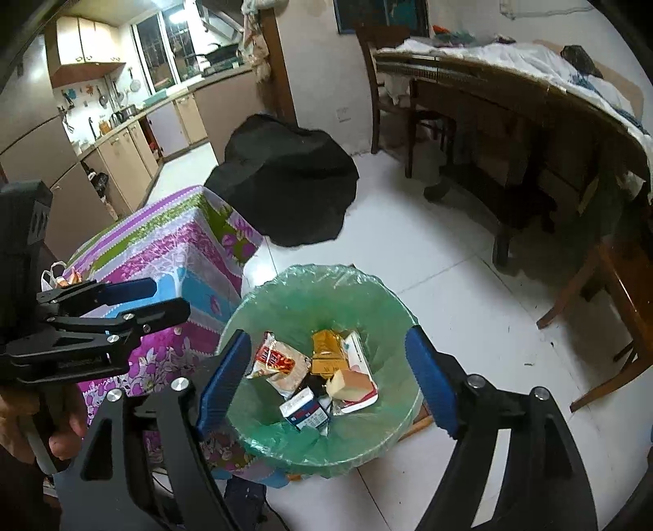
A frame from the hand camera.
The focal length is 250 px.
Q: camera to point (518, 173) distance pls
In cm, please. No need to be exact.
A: 74 cm.
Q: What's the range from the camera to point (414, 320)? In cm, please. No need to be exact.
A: 26 cm.
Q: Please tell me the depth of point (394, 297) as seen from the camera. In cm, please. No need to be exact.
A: 29 cm.
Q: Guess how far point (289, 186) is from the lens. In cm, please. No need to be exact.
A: 112 cm.
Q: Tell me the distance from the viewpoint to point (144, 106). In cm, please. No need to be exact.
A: 194 cm.
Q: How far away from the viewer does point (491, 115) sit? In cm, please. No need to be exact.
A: 48 cm.
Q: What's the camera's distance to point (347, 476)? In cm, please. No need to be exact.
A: 50 cm.
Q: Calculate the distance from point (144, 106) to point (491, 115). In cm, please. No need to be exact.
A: 349 cm.
